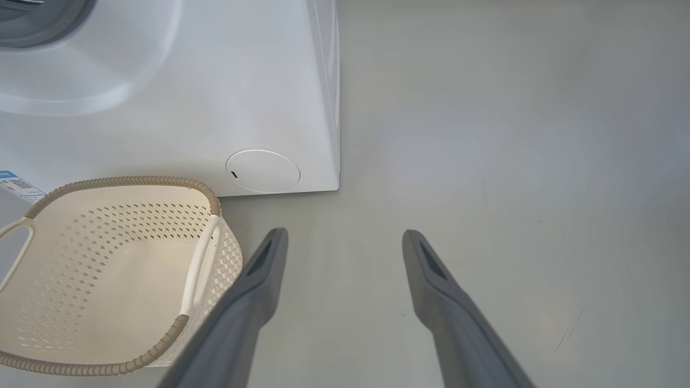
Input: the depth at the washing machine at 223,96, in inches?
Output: 12.2 inches or so.
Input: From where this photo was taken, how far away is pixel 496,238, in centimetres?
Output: Estimated at 42.6 centimetres.
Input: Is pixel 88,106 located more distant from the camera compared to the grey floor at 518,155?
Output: no
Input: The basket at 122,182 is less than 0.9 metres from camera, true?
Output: yes
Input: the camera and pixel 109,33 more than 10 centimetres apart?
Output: yes
